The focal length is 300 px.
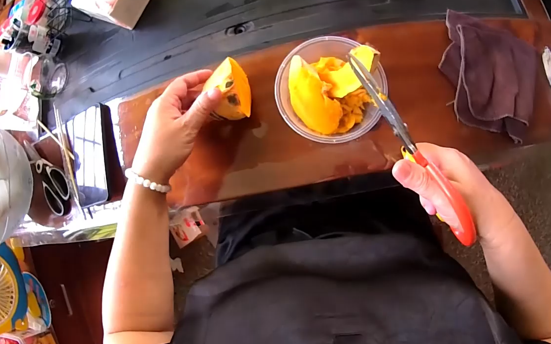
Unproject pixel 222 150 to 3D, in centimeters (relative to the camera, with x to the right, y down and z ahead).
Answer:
(-7.8, -3.1, 44.2)

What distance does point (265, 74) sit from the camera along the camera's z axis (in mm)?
371

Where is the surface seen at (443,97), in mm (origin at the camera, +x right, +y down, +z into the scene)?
(205, -94, 324)

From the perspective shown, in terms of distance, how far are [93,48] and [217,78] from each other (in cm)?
32.6

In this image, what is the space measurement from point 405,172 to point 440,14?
0.888 feet

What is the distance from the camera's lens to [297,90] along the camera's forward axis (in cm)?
31.7

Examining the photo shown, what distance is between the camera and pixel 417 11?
34.3 cm

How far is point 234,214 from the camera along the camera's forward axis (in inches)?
21.43

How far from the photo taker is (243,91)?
35.4cm

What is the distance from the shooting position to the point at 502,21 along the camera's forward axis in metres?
0.303

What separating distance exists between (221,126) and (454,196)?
32.6 cm

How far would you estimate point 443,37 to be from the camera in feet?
1.055

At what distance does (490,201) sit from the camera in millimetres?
212

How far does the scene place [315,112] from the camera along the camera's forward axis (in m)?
0.326

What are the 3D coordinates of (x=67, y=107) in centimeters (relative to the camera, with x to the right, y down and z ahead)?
(-38.8, -12.7, 46.2)
